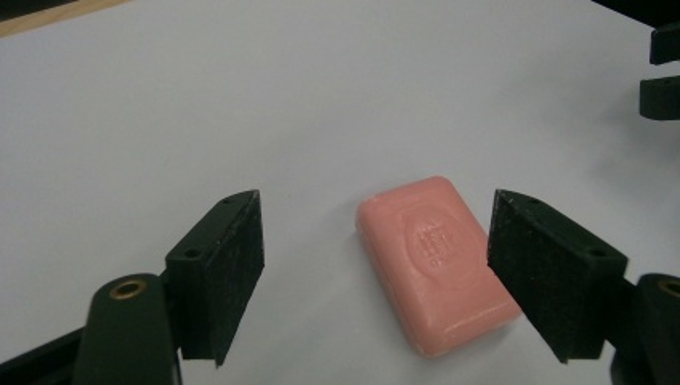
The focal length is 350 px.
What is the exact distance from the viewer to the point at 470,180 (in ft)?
0.690

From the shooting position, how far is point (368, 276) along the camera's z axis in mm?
175

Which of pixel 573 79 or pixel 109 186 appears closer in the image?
pixel 109 186

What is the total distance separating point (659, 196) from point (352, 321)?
0.660 ft

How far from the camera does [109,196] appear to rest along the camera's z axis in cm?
19.7

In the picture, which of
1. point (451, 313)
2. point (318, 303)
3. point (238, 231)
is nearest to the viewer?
point (238, 231)

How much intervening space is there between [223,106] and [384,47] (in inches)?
5.50

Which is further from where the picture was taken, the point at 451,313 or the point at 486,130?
the point at 486,130

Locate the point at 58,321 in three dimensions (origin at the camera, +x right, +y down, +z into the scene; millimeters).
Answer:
(-129, 60, 158)

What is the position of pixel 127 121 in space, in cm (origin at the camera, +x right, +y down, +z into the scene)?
(-14.1, -4.7, 23.1)

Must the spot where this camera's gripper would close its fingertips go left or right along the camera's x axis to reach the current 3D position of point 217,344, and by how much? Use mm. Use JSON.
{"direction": "left", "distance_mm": 35}

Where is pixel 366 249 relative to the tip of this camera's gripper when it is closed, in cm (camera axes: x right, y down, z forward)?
(0.4, 2.3, 6.5)

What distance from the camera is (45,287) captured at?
0.547ft

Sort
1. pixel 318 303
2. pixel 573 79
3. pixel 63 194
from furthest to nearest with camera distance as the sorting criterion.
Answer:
pixel 573 79 → pixel 63 194 → pixel 318 303

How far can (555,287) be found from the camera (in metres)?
0.074

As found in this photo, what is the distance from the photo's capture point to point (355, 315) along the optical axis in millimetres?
164

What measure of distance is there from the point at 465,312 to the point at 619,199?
0.140 m

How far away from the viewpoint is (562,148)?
227 millimetres

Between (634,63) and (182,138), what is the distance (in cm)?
35.6

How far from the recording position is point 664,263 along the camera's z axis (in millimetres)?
183

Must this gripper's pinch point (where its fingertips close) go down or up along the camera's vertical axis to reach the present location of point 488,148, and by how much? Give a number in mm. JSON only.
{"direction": "up", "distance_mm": 35}

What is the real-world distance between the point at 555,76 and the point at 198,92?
0.896ft

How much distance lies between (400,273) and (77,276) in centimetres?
15.7

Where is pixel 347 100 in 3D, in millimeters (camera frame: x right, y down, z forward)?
(6, -65, 248)

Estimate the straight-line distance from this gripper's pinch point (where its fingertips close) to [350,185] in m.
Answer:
0.094

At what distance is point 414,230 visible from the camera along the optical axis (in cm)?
16.0
